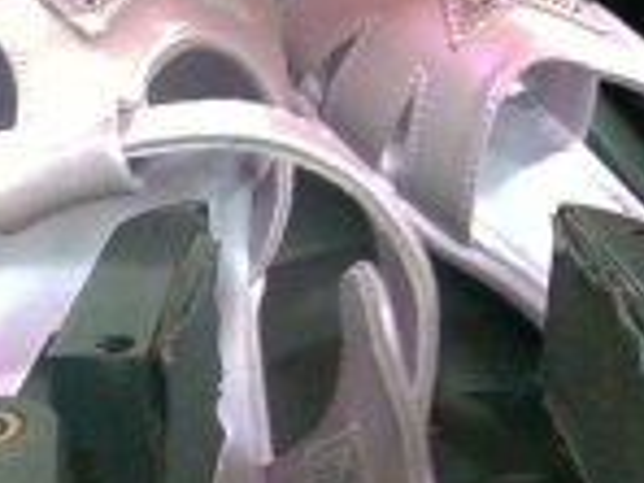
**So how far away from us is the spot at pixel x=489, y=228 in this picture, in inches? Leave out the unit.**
7.5

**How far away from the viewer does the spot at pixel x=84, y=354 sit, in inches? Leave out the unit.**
3.0

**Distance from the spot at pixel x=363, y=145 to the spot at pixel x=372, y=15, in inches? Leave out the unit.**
1.0

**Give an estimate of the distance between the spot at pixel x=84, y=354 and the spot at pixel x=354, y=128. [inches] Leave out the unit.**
4.6

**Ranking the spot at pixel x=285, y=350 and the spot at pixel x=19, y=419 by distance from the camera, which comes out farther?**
spot at pixel x=285, y=350

